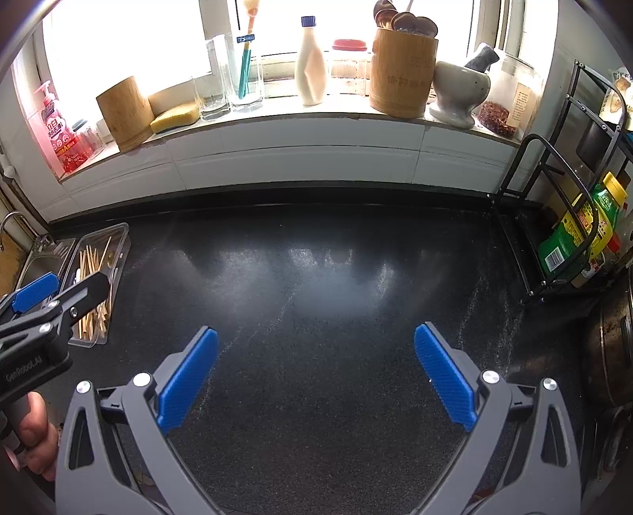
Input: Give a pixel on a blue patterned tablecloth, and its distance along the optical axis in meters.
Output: not in the image
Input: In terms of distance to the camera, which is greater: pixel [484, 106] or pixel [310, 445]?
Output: pixel [484, 106]
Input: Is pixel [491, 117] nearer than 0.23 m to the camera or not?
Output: no
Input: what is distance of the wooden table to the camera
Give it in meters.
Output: no wooden table in view
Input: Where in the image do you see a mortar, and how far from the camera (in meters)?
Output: [458, 89], 0.249 m
